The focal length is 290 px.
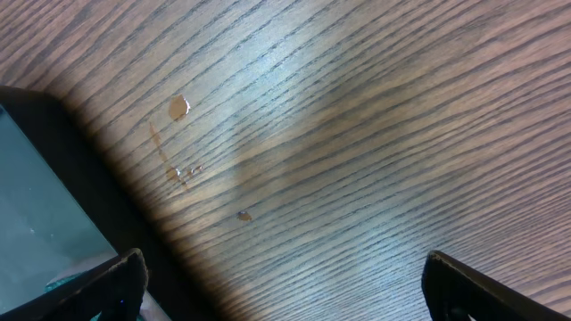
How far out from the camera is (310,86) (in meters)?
0.164

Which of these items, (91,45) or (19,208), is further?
(19,208)

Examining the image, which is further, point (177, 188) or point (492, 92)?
point (177, 188)

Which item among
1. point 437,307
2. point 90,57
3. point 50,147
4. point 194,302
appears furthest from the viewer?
point 194,302

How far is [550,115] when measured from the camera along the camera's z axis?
0.158 metres

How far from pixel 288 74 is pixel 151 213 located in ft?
0.416

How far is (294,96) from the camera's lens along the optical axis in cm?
16.6

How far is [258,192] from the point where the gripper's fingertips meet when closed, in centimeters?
9.0

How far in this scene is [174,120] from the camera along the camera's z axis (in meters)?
0.175

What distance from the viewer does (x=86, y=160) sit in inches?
6.70

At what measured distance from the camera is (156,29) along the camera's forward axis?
0.536 ft

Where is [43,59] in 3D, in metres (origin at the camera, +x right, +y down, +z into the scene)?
(-0.144, -0.060, 0.173)

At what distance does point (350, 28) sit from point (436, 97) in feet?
0.202

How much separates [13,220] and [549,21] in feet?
1.129

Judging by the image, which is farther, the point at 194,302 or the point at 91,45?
the point at 194,302

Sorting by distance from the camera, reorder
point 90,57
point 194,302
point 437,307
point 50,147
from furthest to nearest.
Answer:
point 194,302
point 90,57
point 50,147
point 437,307

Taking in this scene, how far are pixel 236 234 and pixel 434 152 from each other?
0.132m

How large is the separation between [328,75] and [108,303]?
0.141m

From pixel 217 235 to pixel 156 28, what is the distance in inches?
5.18

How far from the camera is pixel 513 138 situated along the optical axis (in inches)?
6.38

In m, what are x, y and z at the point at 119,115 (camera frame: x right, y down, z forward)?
(-0.100, -0.027, 0.177)

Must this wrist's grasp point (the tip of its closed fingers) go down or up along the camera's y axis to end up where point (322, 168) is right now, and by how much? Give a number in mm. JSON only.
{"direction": "up", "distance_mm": 30}

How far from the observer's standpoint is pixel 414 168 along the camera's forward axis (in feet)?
0.561

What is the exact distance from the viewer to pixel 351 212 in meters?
0.181

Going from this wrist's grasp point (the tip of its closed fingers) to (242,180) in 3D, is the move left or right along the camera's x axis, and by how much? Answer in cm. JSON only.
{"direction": "left", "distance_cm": 2.5}

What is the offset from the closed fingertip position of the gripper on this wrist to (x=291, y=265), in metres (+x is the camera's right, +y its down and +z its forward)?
(0.006, 0.036, 0.098)

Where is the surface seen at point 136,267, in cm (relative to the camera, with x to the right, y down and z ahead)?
(-4.6, 3.4, 9.0)
